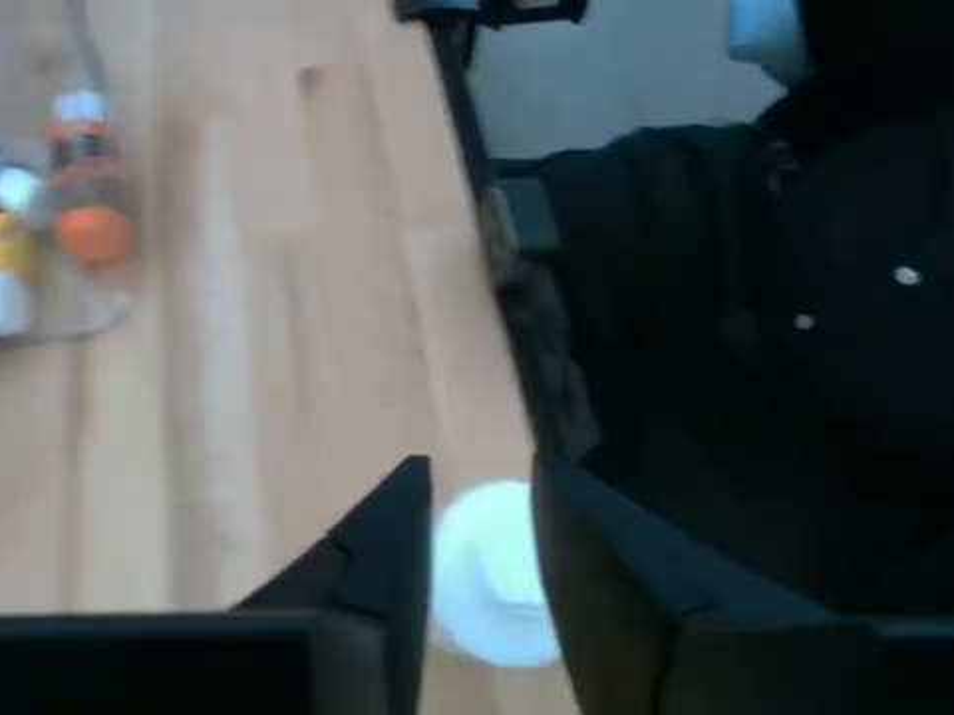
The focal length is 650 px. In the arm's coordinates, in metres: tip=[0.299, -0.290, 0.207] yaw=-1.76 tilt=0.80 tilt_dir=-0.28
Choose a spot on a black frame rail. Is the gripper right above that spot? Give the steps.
Black frame rail: at (521, 298)
Going straight down, the gripper lands at: (399, 598)
Gap right in the picture ≈ 0.061 m
Gap up in the picture ≈ 0.147 m
Picture right, in the arm's axes = (cos(yaw), sin(yaw)) = (cos(-1.76), sin(-1.76)) = (-0.188, -0.982)
Picture up, in the arm's axes = (-sin(yaw), cos(yaw)) = (0.982, -0.188)
Move = gap right × picture right + gap up × picture up = 0.061 × (-0.188, -0.982) + 0.147 × (0.982, -0.188) = (0.133, -0.088) m
Goal = tip + move = (0.299, -0.290) + (0.133, -0.088) = (0.432, -0.378) m
Distance to move = √(0.133² + (-0.088)²) = 0.159 m
Lined up (within 0.02 m)? 0.159 ≥ 0.02, so no
